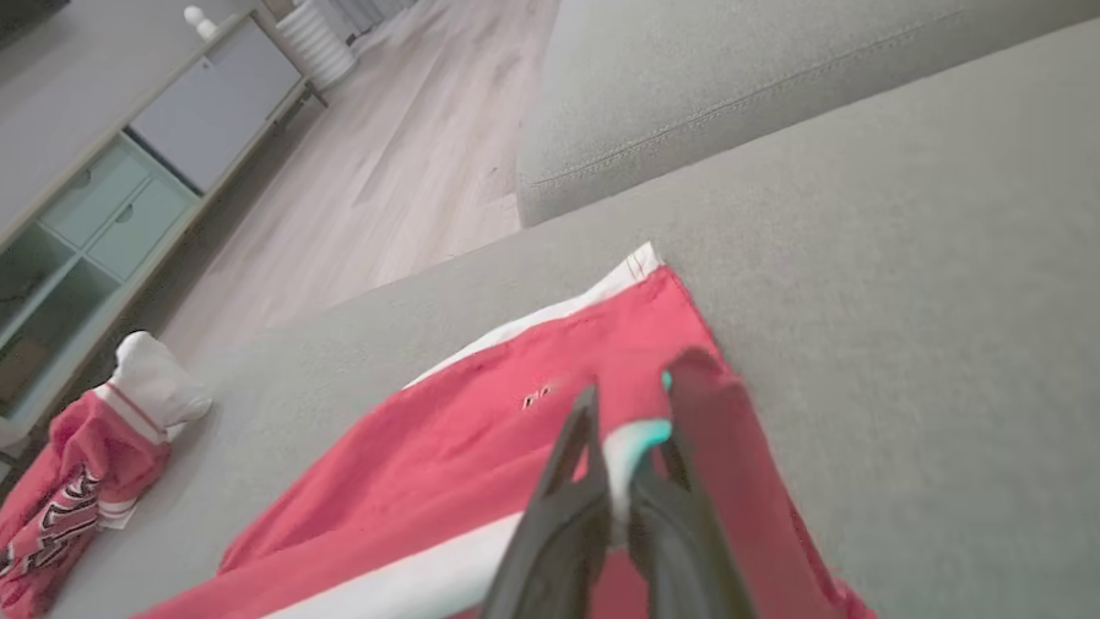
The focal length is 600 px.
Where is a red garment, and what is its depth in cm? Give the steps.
Location: (101, 462)
Edge pixels: (22, 477), (94, 536)
Size in pixels = sqrt((94 - 22)**2 + (536 - 477)**2) = 93 px
True size ~ 7.5 cm
Distance = focal length * true size / size in pixels = 600 * 7.5 / 93 = 48.4 cm
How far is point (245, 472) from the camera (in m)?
0.434
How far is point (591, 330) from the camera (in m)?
0.318
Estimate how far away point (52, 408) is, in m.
1.822
